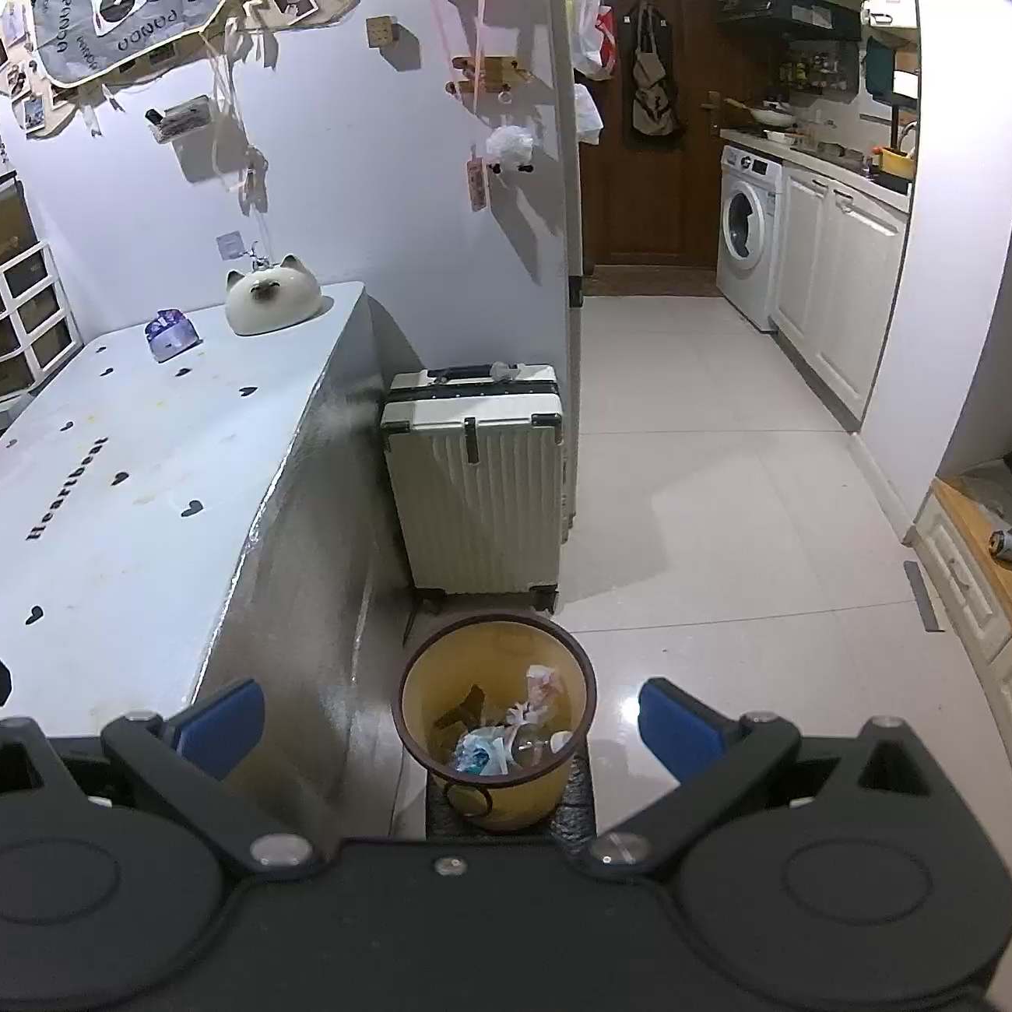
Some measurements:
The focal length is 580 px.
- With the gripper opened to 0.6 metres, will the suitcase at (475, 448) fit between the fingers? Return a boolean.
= True
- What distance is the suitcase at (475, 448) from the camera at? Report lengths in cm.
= 107.0
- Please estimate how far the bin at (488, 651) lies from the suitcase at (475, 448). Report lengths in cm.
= 42.7
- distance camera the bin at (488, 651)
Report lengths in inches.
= 31.3
